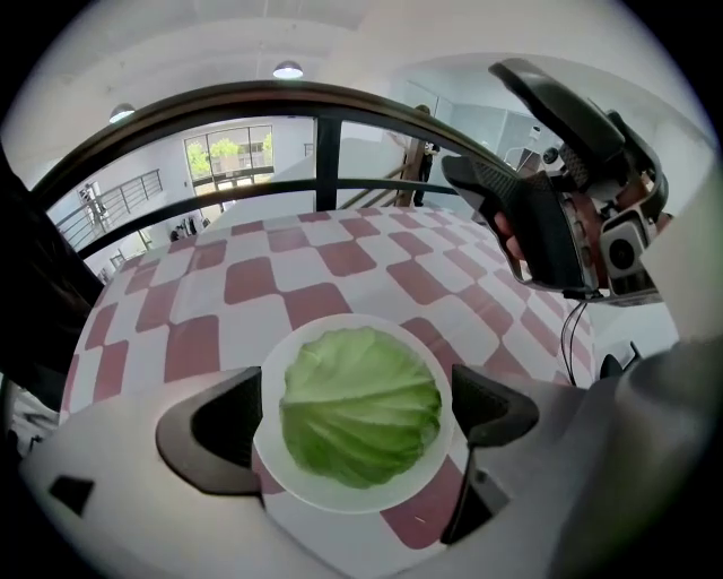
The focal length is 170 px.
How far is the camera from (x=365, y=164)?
1.823m

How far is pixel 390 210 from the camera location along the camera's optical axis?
0.507m

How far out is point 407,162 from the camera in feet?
6.531

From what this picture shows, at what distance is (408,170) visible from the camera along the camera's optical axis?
206.0 cm

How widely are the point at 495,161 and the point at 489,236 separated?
554 millimetres

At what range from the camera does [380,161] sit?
6.172ft

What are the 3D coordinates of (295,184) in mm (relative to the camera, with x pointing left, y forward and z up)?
(190, 428, 296)

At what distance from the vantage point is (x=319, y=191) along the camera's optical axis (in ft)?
1.497

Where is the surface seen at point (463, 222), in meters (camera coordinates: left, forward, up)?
(-0.380, 0.560, 0.246)

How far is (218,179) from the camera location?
5061mm

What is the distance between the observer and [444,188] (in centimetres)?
70.1

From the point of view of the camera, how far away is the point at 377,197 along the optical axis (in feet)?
7.017

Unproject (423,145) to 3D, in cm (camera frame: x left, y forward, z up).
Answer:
(-79.9, 177.6, 186.6)
